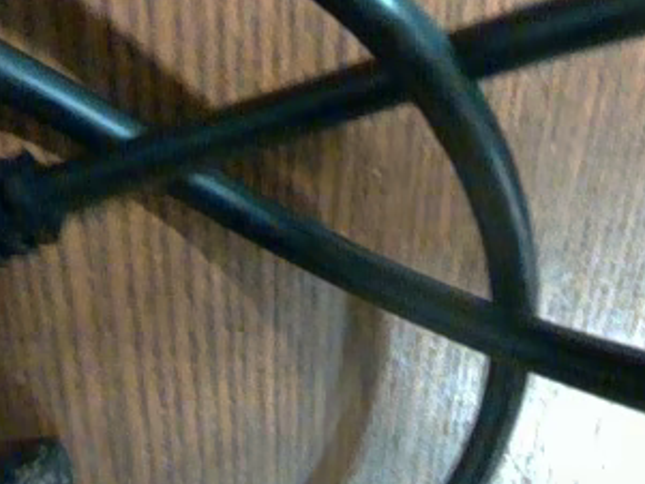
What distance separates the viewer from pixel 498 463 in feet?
0.36

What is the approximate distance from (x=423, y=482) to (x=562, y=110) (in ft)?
0.21

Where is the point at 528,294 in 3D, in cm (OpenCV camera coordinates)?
(2.7, 0.7, 9.0)

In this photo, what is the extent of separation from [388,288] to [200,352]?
0.03 m

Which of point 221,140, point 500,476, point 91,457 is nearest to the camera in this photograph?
point 221,140

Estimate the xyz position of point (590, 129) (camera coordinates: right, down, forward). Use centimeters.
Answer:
(3.6, -1.5, 9.2)

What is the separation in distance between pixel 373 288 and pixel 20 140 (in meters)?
0.04

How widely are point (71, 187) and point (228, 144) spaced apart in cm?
1.7

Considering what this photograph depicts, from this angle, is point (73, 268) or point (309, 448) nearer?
point (73, 268)

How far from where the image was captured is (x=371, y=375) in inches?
4.02

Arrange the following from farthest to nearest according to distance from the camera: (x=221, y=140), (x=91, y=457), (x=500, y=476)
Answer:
(x=500, y=476) → (x=91, y=457) → (x=221, y=140)

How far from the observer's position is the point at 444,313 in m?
0.08

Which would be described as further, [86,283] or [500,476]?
[500,476]

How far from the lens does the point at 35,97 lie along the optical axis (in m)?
0.07

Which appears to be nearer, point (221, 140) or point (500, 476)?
point (221, 140)

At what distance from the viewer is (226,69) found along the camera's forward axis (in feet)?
0.26

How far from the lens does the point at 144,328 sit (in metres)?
0.09

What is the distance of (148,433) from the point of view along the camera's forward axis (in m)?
0.10

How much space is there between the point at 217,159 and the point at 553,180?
0.05 metres

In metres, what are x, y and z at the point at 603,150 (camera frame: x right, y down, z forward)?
(0.039, -0.013, 0.094)

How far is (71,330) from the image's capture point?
0.09 m

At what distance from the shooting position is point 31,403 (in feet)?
0.30
